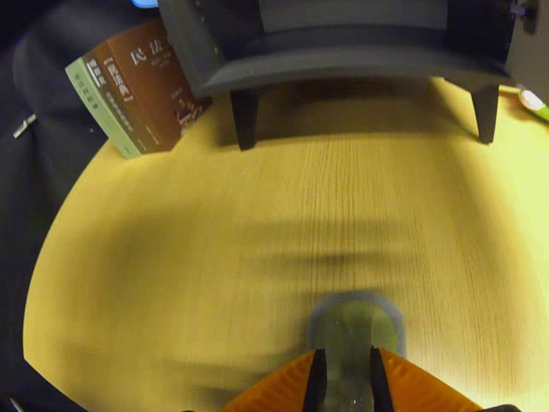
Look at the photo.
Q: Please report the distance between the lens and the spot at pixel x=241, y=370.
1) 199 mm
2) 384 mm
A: 1
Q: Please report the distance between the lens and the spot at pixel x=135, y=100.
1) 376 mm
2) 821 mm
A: 1
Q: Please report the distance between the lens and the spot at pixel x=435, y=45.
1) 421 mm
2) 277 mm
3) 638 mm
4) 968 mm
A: 2
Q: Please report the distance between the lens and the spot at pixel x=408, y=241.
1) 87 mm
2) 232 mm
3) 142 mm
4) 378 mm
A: 2
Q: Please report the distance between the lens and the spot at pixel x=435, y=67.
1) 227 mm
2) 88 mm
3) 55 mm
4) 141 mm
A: 1
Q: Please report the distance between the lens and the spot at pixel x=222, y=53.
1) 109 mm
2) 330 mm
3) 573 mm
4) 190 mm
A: 2
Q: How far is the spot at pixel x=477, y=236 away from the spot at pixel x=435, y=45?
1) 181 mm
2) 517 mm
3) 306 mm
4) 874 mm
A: 3
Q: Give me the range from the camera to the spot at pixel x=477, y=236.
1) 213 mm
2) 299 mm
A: 1
